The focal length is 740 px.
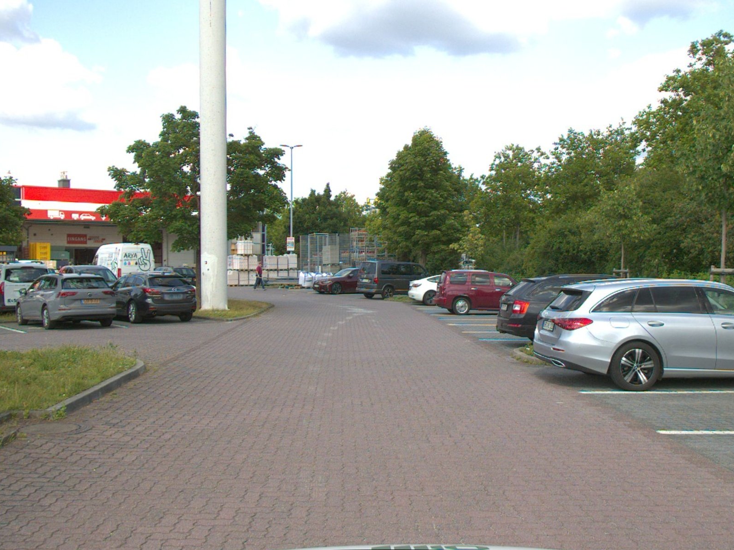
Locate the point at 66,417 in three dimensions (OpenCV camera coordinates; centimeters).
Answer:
(-304, 138, 762)

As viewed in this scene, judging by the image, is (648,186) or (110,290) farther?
(648,186)

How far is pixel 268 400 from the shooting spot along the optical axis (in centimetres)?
891

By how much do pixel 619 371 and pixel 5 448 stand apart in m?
7.27

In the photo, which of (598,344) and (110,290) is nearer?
(598,344)

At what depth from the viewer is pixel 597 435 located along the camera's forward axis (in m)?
7.12

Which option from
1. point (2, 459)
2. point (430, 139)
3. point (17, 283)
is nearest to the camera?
point (2, 459)

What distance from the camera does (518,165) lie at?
70018 mm

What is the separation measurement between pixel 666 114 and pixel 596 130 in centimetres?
1219

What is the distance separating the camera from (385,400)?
8.86 meters

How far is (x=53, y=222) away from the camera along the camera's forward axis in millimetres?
71396

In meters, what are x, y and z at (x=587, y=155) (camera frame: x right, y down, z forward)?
(16.79, -8.70, 55.89)

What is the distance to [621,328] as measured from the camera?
9831 millimetres

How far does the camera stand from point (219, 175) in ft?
85.3

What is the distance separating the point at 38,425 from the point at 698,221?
84.5 feet

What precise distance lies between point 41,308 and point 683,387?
16.9m

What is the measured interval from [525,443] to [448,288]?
20042 millimetres

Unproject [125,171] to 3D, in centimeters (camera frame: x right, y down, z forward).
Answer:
(-901, -371, 2800)

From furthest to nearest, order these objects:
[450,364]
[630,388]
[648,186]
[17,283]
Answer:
[648,186]
[17,283]
[450,364]
[630,388]

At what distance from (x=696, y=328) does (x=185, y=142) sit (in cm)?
2219

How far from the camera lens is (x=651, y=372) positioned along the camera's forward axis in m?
9.90

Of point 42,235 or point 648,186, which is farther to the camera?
point 42,235

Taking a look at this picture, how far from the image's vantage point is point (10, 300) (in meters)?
24.7
